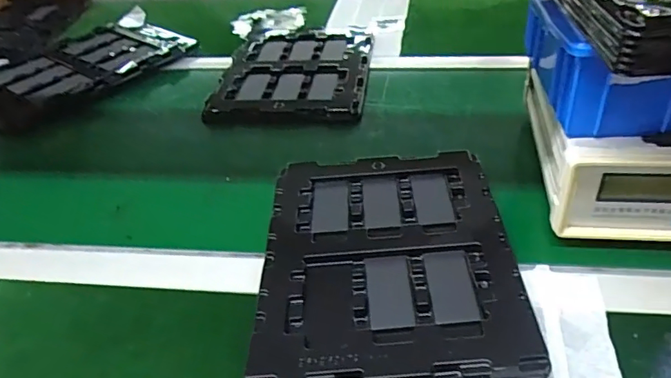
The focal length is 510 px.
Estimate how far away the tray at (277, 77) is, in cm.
79.0
